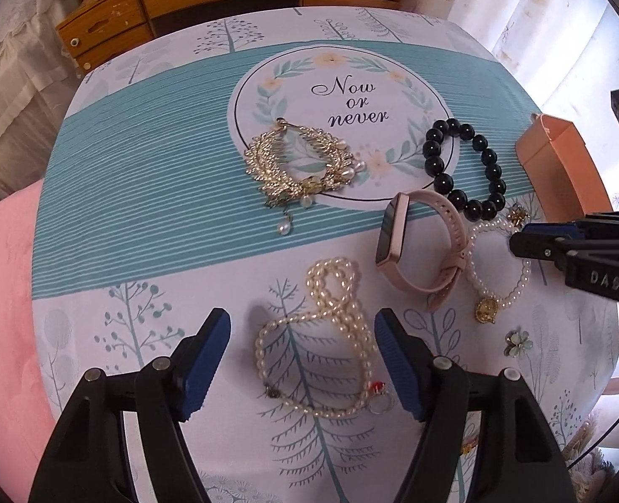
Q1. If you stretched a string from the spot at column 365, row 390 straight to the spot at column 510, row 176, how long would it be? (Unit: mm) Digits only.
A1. 225

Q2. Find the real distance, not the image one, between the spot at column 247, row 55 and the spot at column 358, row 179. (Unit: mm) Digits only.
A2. 190

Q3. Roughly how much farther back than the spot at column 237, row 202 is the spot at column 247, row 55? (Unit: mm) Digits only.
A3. 47

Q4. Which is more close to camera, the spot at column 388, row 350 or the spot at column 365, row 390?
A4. spot at column 388, row 350

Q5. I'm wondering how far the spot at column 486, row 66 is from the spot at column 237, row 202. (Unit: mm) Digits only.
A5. 412

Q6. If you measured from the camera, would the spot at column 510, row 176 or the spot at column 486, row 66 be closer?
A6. spot at column 510, row 176

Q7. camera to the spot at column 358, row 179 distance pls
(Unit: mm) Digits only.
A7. 171

